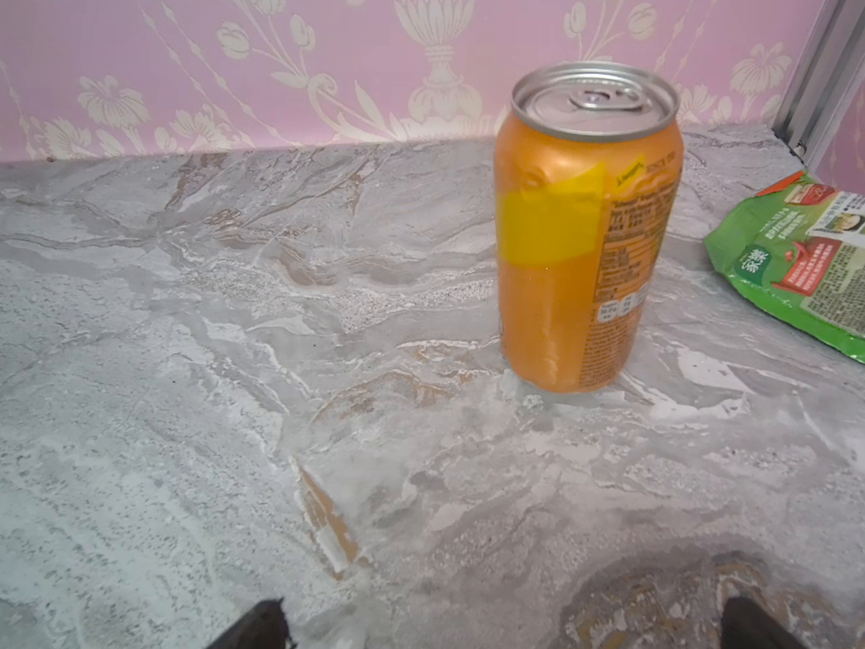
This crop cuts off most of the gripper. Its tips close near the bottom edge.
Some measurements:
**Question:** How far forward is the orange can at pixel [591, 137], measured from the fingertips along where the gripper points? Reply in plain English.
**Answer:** To be level with the orange can, the gripper must still advance 81 millimetres.

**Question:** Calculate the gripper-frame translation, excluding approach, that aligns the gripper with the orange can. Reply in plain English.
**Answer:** For the TCP to aim directly at the orange can, the required in-plane correction is 26 millimetres right and 87 millimetres up.

